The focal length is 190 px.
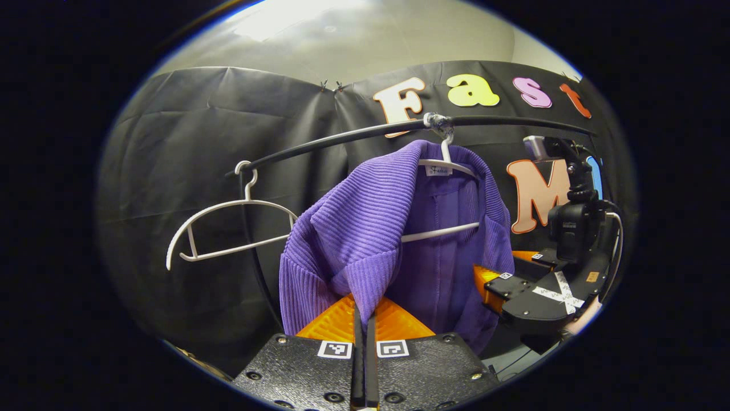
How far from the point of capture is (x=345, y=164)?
84.1cm

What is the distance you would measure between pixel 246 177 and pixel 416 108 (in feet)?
2.353

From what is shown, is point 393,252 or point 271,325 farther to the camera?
point 271,325

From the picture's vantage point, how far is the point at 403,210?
122mm

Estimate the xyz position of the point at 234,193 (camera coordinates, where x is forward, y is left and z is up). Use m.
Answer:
(0.443, 0.386, 0.047)

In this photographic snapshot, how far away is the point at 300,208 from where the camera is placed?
0.617m

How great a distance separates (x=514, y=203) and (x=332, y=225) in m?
0.631

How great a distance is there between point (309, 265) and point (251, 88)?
82.9cm

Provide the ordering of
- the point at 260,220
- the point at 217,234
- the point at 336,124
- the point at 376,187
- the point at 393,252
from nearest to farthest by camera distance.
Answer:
the point at 393,252, the point at 376,187, the point at 217,234, the point at 260,220, the point at 336,124

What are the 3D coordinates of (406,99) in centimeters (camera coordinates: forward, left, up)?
(68.0, -19.4, 56.3)

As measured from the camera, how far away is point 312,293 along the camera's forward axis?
0.375ft

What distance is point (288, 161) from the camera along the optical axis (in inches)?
23.90

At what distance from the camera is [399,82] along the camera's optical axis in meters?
0.708

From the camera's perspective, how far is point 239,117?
456mm

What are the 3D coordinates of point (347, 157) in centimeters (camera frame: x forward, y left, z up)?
(84.7, 8.4, 27.4)

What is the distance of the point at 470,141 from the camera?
0.540 metres

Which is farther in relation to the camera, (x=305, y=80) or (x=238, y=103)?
(x=305, y=80)

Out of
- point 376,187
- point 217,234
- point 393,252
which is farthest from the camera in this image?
point 217,234

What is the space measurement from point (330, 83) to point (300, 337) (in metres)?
1.339

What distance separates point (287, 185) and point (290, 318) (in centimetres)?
55.6

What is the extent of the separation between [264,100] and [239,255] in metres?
0.673

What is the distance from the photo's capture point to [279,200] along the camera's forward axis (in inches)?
21.91

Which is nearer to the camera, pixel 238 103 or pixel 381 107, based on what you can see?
pixel 238 103
